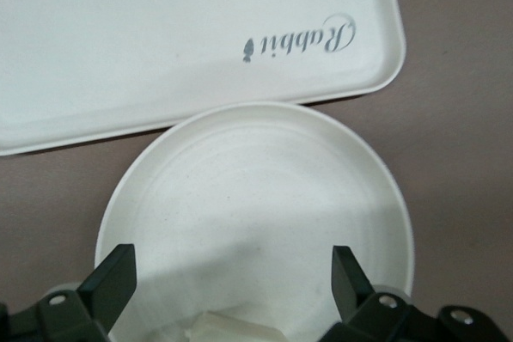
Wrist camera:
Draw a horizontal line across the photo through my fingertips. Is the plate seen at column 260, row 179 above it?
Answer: Yes
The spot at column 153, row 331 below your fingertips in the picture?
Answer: Yes
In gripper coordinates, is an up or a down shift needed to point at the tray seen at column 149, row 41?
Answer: Up
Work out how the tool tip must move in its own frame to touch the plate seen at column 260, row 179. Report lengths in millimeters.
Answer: Right 15 mm, up 28 mm, forward 73 mm
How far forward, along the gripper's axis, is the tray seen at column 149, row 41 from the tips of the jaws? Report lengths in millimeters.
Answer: 75 mm
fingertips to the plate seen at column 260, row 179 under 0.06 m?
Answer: No
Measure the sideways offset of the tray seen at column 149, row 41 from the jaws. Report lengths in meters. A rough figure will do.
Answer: Left 0.06 m
